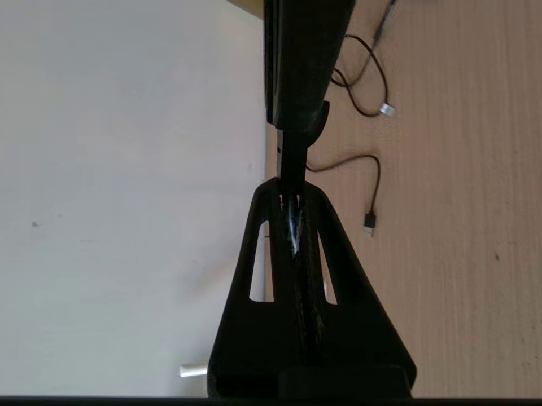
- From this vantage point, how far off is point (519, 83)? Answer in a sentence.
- The camera sees point (519, 83) at a depth of 380 millimeters.
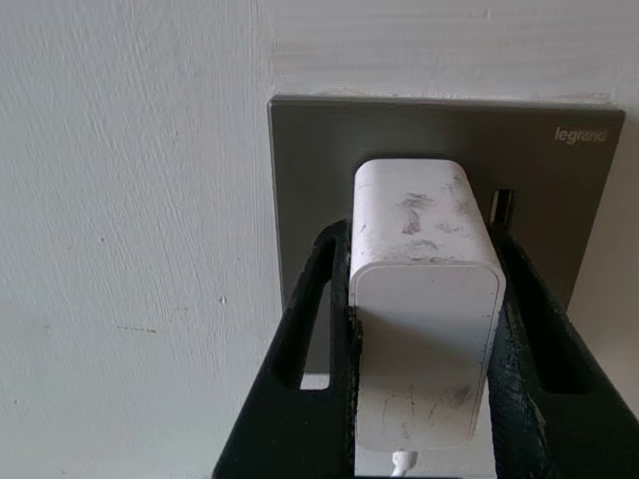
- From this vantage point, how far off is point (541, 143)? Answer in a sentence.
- The camera sees point (541, 143) at a depth of 123 millimeters.
